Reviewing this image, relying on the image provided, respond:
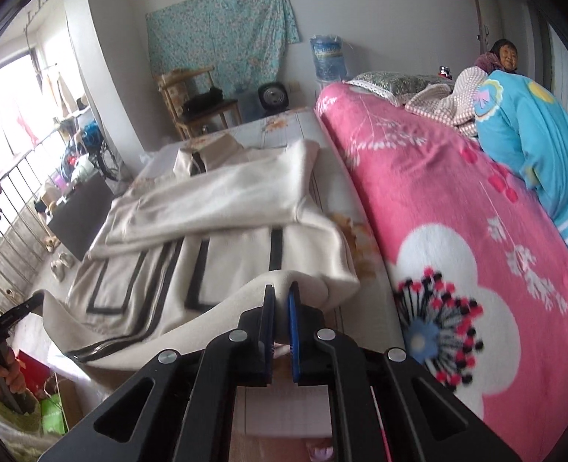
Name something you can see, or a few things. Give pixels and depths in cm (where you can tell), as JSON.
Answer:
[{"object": "pink blanket", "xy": [449, 212], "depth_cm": 23.6}, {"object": "person", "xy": [502, 56]}]

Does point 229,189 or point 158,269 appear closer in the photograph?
point 158,269

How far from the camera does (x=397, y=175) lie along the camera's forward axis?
31.1cm

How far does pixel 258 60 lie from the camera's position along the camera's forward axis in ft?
5.194

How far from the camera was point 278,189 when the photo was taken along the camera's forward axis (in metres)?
0.357

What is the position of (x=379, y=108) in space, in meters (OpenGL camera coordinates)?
(0.259, 0.331, -0.518)

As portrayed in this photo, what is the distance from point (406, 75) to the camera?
1.861 feet

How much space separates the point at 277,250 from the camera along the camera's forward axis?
295 mm

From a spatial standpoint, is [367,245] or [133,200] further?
[133,200]

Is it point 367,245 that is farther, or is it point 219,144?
point 219,144

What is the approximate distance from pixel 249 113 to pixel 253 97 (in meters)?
0.161

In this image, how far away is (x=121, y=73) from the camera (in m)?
1.147

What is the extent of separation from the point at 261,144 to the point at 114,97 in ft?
5.347

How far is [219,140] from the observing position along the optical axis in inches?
19.26

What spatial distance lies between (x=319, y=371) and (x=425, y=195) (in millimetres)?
285

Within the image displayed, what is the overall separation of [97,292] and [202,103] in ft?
4.836

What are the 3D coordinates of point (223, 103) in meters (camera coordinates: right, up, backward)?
(-0.416, 0.886, -1.372)

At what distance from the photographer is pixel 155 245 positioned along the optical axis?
352mm
